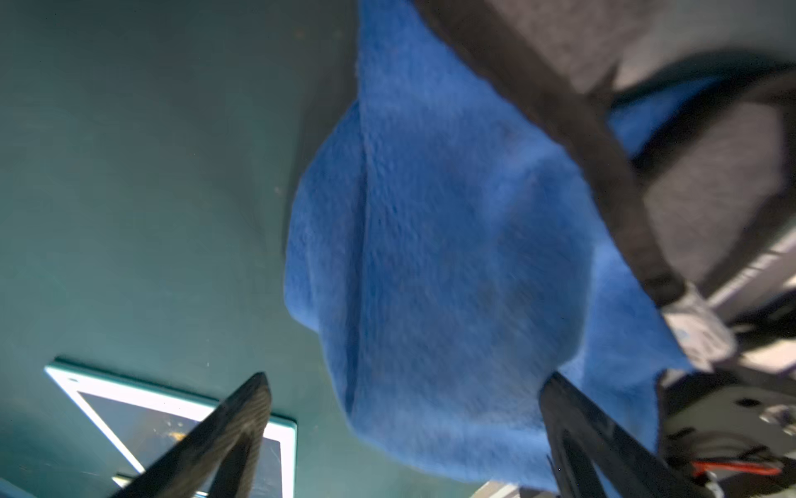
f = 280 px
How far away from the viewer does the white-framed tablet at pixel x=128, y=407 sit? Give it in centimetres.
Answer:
23.7
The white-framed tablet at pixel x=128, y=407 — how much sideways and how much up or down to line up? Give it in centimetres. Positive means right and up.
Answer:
(-23.1, -14.0)
